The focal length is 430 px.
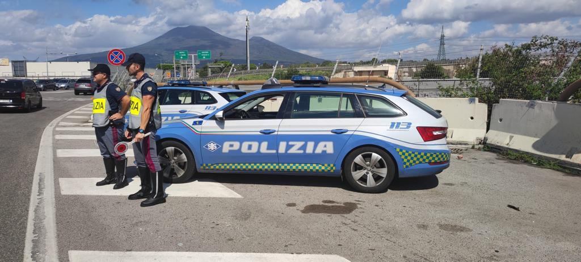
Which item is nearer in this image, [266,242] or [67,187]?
[266,242]

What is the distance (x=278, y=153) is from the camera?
587cm

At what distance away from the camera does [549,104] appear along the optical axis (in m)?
7.88

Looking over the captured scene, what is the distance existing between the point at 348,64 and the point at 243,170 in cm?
1186

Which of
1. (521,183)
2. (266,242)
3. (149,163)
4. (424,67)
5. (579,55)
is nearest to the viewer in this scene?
(266,242)

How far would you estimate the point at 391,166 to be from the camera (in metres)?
5.70

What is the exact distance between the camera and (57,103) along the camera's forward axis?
24375 mm

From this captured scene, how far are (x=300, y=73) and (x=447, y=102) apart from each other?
379 inches

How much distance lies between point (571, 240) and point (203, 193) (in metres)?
4.25

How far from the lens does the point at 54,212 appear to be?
494 cm

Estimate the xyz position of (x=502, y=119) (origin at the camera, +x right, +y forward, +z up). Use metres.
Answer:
(4.42, 8.90, 0.24)

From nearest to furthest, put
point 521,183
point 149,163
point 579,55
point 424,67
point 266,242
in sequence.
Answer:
1. point 266,242
2. point 149,163
3. point 521,183
4. point 579,55
5. point 424,67

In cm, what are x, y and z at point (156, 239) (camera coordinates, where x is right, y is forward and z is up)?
(-131, 418, -106)

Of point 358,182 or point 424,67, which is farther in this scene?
point 424,67

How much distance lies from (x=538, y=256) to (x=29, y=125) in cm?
1440

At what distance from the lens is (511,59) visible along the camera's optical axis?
11414 mm

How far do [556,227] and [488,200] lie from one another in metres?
1.00

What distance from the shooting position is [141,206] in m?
5.16

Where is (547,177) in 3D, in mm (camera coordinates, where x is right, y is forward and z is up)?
(4151, 6895, -741)

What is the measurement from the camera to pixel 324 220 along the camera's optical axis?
15.7 feet

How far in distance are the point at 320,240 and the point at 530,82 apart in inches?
343

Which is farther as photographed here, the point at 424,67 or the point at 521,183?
the point at 424,67

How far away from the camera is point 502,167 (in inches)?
299
